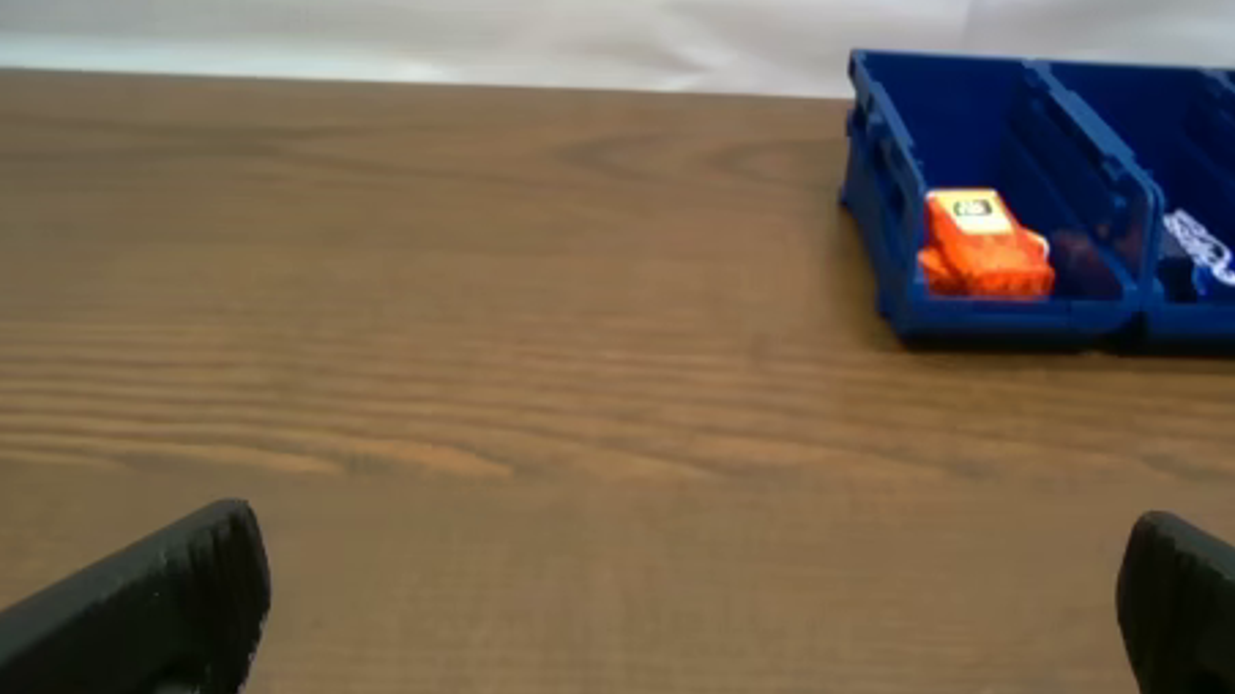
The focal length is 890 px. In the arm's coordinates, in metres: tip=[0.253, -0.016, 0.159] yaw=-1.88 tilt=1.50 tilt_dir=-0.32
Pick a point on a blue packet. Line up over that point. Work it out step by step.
Blue packet: at (1200, 271)
Spot straight below the gripper: below the picture
Offset right in the picture ~ 0.226 m
Offset up in the picture ~ 0.278 m
Picture right, in the arm's axes = (cos(yaw), sin(yaw)) = (cos(-1.88), sin(-1.88)) = (-0.304, -0.953)
Picture up, in the arm's axes = (-sin(yaw), cos(yaw)) = (0.953, -0.304)
Move = offset right * picture right + offset up * picture up = 0.226 * (-0.304, -0.953) + 0.278 * (0.953, -0.304) = (0.196, -0.300) m
New position = tip + move = (0.253, -0.016) + (0.196, -0.300) = (0.449, -0.316) m
Length of the move = sqrt(0.196**2 + (-0.300)**2) = 0.358 m
Lined up before moving (within 0.02 m)? 0.358 >= 0.02, so no
